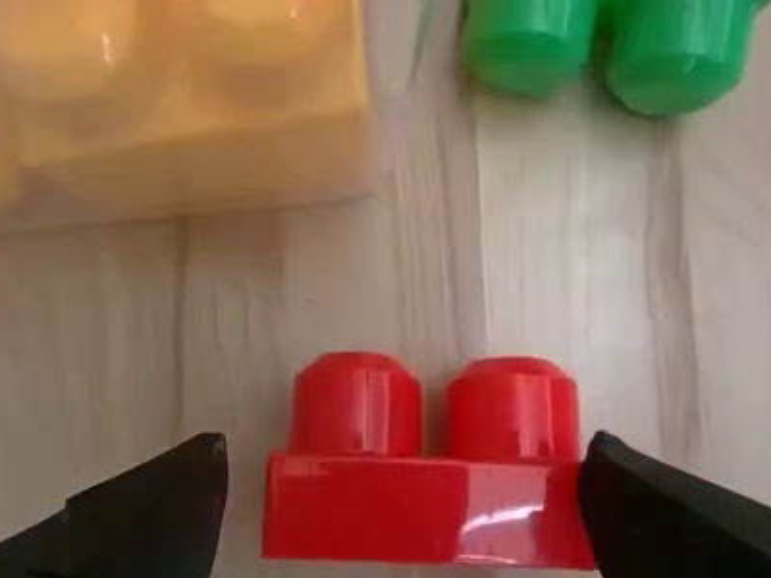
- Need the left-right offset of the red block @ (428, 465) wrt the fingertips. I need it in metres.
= right 0.004
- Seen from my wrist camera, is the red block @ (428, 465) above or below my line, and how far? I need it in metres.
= down 0.004
